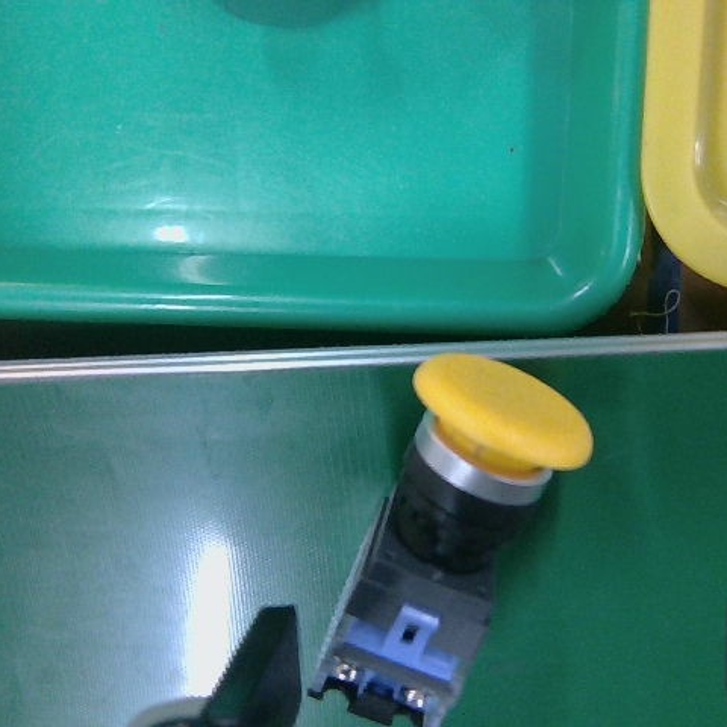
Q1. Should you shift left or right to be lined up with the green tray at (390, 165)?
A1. Relative to the gripper, the green tray at (390, 165) is on the left.

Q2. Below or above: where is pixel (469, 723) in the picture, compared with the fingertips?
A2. In the picture, pixel (469, 723) is below the fingertips.

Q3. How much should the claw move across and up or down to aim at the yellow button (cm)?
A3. In the wrist camera view, aligning the jaws with the yellow button takes a move of 0.3 centimetres left and 4.9 centimetres up.

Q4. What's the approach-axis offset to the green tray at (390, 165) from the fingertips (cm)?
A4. Moving straight along its axis, the tool tip reaches the level of the green tray at (390, 165) after 7.7 centimetres.

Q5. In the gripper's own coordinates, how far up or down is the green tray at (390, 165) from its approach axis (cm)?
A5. In the tool frame, the vertical correction needed to align with the green tray at (390, 165) is 11.3 centimetres up.

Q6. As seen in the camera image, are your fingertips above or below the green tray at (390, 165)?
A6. In the camera image, the fingertips are below the green tray at (390, 165).

